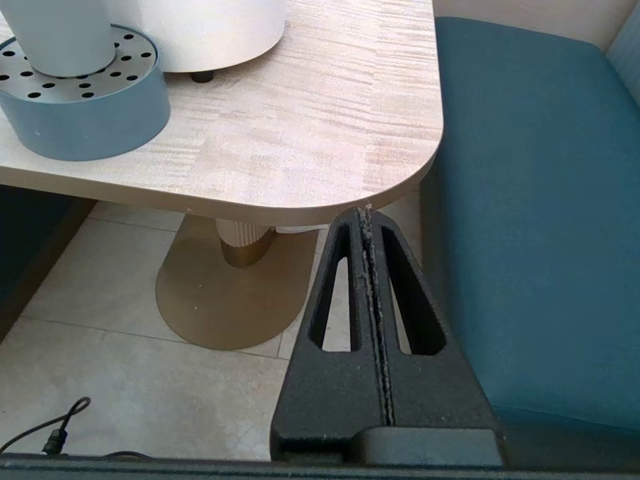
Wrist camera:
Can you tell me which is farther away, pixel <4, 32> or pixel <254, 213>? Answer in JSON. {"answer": "pixel <4, 32>"}
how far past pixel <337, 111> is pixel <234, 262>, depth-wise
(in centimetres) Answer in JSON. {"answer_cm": 72.4}
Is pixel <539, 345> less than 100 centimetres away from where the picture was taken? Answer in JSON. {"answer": true}
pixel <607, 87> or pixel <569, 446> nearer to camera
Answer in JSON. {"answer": "pixel <569, 446>"}
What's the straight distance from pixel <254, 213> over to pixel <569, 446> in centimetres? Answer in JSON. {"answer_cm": 55.0}
